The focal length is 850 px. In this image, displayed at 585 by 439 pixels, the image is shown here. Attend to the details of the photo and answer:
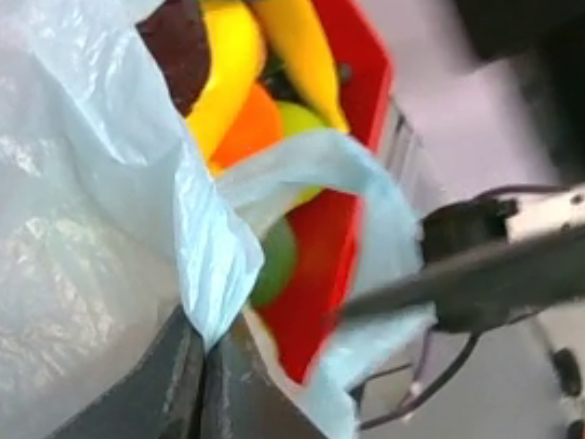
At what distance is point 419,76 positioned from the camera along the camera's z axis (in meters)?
0.868

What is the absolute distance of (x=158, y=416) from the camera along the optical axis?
93mm

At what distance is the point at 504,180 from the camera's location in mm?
913

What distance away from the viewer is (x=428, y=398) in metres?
0.704

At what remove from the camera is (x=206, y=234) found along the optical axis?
140mm

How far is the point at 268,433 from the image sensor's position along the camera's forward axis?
0.089 m

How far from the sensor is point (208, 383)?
10.9 cm

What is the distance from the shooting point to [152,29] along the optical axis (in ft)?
1.185

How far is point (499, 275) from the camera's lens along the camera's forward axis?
19.6cm
